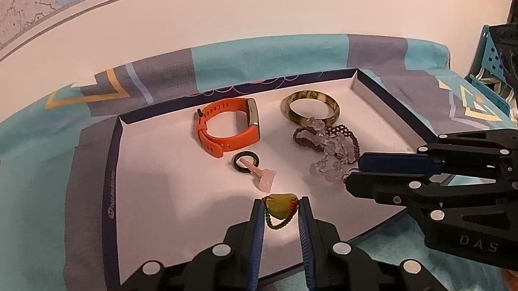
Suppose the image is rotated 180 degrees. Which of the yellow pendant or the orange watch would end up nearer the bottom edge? the orange watch
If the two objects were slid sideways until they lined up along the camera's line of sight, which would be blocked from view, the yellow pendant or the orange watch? the orange watch
